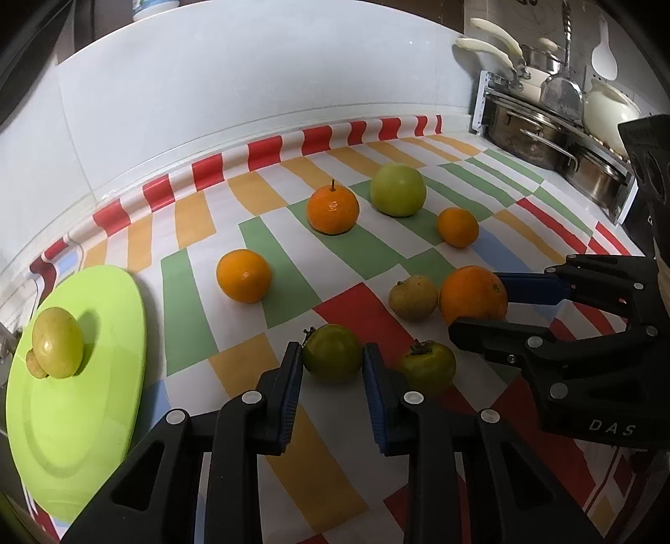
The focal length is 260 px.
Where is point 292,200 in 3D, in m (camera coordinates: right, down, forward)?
(-0.038, -0.082, 0.238)

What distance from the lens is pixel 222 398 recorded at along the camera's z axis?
0.116 meters

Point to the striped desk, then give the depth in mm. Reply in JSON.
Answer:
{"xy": [293, 460], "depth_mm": 97}

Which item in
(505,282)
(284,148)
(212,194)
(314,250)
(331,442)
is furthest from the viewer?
(284,148)

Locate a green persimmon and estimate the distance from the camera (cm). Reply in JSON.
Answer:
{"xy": [331, 354], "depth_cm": 10.9}

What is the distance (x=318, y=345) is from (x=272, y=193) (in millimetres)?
191

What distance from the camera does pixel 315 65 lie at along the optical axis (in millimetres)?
249

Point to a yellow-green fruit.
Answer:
[57, 342]

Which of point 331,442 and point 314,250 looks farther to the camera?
point 314,250

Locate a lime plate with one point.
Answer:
(75, 419)

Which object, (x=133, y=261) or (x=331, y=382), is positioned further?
(x=133, y=261)

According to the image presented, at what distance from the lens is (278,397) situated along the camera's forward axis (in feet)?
0.262

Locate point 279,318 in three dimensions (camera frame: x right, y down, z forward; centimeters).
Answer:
(-3.1, 2.0, 15.0)

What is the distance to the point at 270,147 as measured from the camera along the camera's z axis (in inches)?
10.98

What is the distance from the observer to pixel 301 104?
283mm

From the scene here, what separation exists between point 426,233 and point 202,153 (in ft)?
0.867

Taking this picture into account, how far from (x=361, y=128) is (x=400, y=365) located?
0.344 m

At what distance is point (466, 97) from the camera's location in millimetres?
407

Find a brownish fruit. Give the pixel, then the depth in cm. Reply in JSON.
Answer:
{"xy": [412, 298], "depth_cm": 13.3}

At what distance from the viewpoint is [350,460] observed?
0.319ft

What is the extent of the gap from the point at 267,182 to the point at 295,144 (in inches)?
2.95

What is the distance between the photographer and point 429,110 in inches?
15.23
